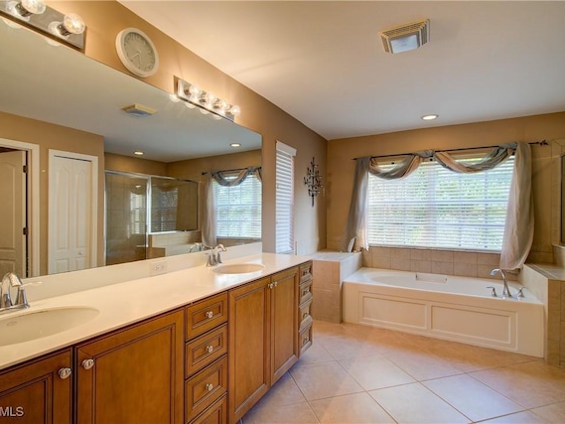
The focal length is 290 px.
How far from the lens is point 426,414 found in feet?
6.27

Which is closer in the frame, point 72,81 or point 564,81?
point 72,81

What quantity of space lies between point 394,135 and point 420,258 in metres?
1.75

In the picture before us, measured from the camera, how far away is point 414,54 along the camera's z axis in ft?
7.01

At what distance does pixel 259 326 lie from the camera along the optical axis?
1.84m

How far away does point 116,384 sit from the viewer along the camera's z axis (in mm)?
1018

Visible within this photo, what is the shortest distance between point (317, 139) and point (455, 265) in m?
2.50

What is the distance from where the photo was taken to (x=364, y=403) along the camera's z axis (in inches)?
78.7

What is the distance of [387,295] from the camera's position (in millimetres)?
3299

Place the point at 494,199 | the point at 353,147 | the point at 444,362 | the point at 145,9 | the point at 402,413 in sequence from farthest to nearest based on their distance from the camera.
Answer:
the point at 353,147, the point at 494,199, the point at 444,362, the point at 402,413, the point at 145,9

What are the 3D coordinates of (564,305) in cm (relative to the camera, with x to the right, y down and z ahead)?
(241, 80, 254)

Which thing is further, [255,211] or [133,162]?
[255,211]

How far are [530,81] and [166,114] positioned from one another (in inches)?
121

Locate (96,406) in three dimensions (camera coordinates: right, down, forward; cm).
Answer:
(-63, 66, 96)

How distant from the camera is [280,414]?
1.87m

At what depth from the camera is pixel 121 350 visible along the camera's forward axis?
103 cm

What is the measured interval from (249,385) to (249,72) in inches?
90.7

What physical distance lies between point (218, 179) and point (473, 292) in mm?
3189

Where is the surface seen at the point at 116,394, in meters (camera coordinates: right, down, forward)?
(-0.60, 0.66, 1.02)

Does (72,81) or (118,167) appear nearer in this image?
(72,81)

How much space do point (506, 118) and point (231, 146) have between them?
11.0 ft

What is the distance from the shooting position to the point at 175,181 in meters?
2.07

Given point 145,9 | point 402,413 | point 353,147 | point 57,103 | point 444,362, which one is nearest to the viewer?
point 57,103
